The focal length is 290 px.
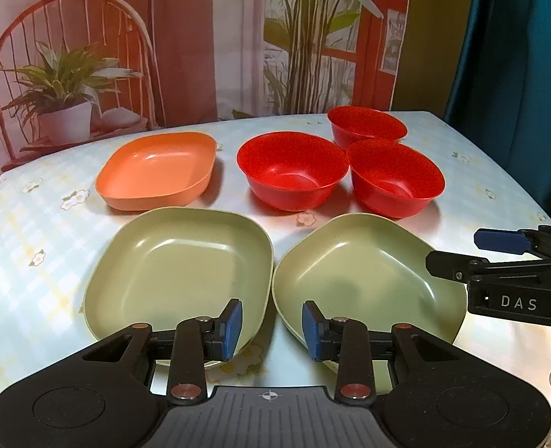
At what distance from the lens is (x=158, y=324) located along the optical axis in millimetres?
205

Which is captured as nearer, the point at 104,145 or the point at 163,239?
the point at 163,239

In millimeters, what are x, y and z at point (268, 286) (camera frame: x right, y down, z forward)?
(-5, 46, 211)

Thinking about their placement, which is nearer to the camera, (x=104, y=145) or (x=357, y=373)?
(x=357, y=373)

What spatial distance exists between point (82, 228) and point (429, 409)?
1.163 ft

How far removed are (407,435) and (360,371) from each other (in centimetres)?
2.6

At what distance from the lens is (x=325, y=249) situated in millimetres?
259

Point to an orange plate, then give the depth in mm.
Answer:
(156,170), 359 mm

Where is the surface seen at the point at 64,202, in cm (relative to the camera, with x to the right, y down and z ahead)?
(-28.8, -3.3, 31.6)

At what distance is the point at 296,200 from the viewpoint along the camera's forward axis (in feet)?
0.907

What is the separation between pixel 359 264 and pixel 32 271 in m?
0.348

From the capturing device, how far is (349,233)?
0.267 metres

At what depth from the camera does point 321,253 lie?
10.11 inches

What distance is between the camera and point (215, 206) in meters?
0.315

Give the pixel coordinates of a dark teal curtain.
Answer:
[526,93]

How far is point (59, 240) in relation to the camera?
0.268 m

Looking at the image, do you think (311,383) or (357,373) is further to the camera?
(311,383)

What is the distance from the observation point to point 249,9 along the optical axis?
0.419m

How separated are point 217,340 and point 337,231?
187mm
